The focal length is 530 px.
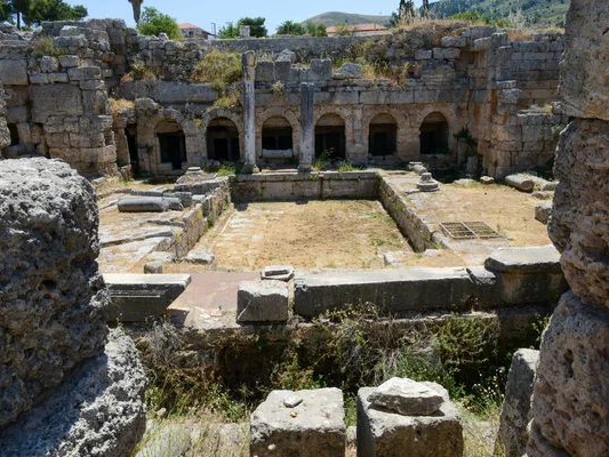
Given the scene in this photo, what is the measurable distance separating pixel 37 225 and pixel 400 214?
10.9 meters

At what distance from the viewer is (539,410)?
2.42 metres

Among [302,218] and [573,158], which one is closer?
[573,158]

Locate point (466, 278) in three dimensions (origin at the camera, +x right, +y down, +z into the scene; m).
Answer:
(1.82, 0.56, 6.01)

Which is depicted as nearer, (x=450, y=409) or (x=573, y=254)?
(x=573, y=254)

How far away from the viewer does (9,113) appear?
1455 cm

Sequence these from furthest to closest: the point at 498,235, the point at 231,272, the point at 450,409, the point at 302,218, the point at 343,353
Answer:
1. the point at 302,218
2. the point at 498,235
3. the point at 231,272
4. the point at 343,353
5. the point at 450,409

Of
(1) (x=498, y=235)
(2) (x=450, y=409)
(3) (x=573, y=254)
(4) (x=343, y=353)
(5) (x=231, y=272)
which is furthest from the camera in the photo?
(1) (x=498, y=235)

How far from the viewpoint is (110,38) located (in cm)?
1739

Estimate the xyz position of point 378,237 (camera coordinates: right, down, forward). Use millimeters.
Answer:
(1623, 187, 11657)

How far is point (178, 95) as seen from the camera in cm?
1740

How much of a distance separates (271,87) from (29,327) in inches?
636

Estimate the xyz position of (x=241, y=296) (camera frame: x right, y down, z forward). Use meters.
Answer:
(-0.67, 0.73, 5.69)

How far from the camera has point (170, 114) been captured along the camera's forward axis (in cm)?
1716

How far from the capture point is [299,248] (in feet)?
35.1

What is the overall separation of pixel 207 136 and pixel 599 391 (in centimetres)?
1792

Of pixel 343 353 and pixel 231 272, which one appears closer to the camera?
pixel 343 353

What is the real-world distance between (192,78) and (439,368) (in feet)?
48.1

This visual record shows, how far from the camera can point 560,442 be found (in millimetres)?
2290

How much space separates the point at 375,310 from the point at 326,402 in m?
1.80

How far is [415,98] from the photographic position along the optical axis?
58.0 feet

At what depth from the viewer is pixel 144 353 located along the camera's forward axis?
554cm

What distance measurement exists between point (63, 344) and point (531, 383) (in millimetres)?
3054
